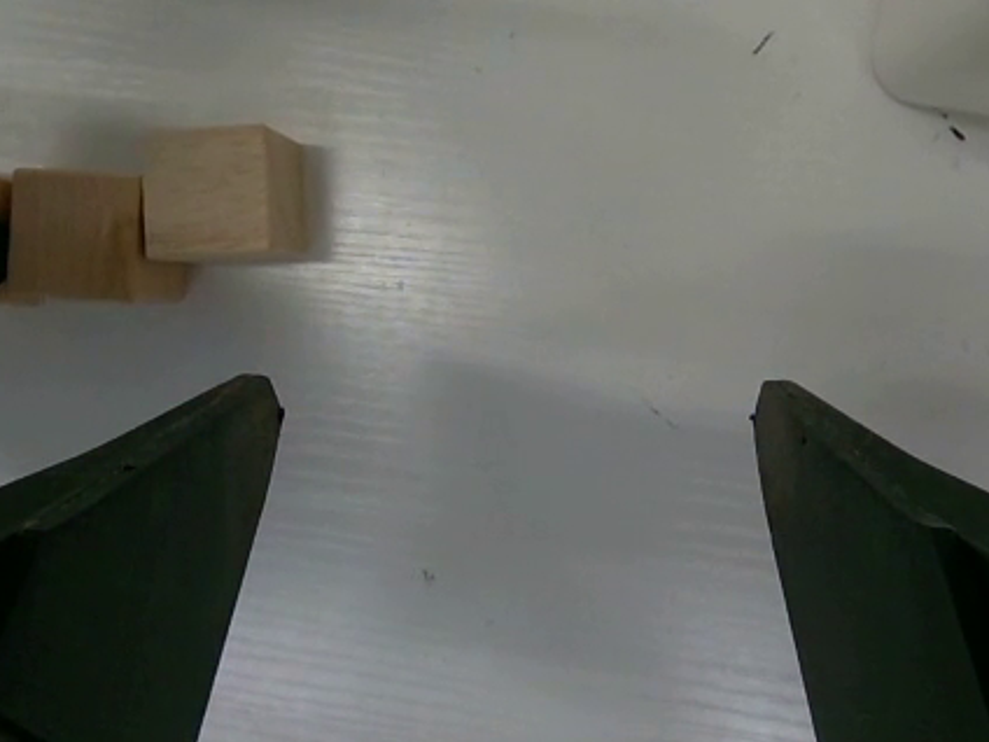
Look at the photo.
The width of the brown block at [225, 190] is 37 mm.
The z-distance from the camera to the brown block at [225, 190] is 207 mm.
